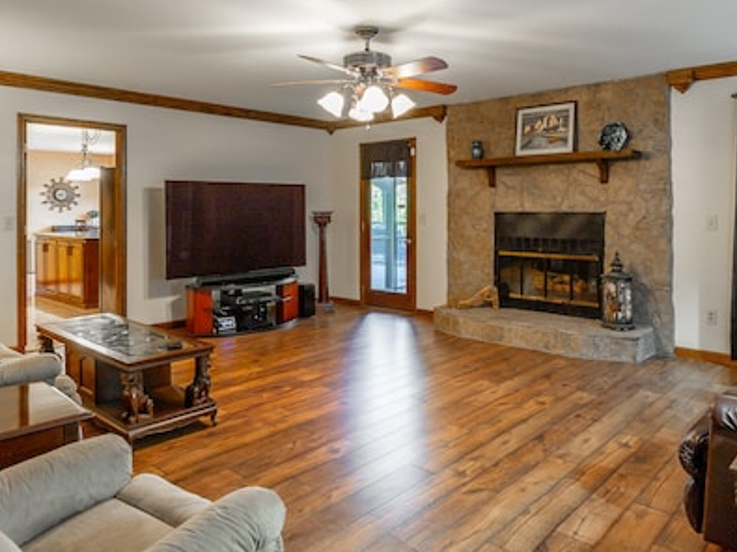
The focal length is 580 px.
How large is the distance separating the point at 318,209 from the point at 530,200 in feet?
9.77

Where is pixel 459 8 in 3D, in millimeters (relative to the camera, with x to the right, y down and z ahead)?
(548, -1599, 3370)

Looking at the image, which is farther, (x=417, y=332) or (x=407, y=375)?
(x=417, y=332)

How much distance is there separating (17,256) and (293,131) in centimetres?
348

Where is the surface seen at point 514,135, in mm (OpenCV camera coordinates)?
(1540, -1492, 6037)

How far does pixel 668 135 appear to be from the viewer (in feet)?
16.5

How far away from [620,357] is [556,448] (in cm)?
205

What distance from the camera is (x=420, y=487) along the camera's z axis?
9.08 feet

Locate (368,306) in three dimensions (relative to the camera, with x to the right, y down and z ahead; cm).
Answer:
(1, 38, 760)

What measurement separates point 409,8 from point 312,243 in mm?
4713

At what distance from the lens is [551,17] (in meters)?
3.53

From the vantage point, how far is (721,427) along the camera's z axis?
212 cm

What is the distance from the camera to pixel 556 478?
2844 millimetres

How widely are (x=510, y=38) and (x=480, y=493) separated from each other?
9.75 feet

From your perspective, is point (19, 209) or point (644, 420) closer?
point (644, 420)

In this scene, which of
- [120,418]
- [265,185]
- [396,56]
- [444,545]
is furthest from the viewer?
[265,185]

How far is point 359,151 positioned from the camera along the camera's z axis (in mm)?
7530

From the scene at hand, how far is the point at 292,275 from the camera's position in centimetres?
696

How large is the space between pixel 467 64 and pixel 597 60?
1.05 meters

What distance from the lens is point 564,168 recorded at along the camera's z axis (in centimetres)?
572

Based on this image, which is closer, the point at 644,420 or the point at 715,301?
the point at 644,420

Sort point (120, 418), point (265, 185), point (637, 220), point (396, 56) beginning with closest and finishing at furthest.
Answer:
point (120, 418), point (396, 56), point (637, 220), point (265, 185)

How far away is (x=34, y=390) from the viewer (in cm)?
264
